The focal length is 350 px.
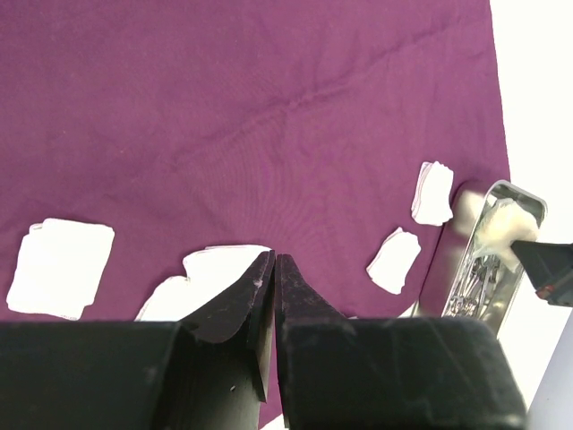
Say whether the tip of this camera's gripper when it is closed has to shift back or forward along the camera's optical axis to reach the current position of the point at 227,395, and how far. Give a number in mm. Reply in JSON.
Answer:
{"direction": "back", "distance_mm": 92}

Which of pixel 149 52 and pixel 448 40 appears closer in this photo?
pixel 149 52

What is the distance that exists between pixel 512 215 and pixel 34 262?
520 mm

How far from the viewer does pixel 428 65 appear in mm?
390

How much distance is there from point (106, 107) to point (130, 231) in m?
0.10

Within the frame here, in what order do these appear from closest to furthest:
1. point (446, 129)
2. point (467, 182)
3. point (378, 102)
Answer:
point (378, 102) < point (446, 129) < point (467, 182)

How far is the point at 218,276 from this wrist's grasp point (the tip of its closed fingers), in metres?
0.18

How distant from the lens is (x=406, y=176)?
41.2cm

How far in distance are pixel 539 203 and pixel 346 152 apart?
0.31 m

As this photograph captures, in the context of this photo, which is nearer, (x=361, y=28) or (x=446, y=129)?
(x=361, y=28)

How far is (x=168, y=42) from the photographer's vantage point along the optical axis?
0.879 ft

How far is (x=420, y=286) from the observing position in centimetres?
46.7

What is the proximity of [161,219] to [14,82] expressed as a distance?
134 mm

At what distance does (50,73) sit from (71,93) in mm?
16

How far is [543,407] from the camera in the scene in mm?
731

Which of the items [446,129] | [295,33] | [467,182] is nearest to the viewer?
[295,33]

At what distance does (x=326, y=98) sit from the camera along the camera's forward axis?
341 mm

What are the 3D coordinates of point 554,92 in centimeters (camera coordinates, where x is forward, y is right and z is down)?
(50.9, 39.1, -18.7)

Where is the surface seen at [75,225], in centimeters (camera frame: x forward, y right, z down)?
(26.0, -16.0, 0.4)

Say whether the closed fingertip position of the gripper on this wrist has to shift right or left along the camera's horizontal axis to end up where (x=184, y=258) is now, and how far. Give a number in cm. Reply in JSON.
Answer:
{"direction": "left", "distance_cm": 8.5}

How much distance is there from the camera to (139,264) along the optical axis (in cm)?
29.5

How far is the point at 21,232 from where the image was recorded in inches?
9.83

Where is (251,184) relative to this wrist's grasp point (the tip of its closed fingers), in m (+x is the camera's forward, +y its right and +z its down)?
(0.175, -0.029, -0.049)

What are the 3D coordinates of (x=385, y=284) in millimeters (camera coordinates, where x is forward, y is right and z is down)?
(417, 115, 77)

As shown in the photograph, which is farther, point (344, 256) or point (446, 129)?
point (446, 129)

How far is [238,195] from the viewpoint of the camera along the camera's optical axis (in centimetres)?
32.2

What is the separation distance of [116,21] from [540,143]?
1.879 feet
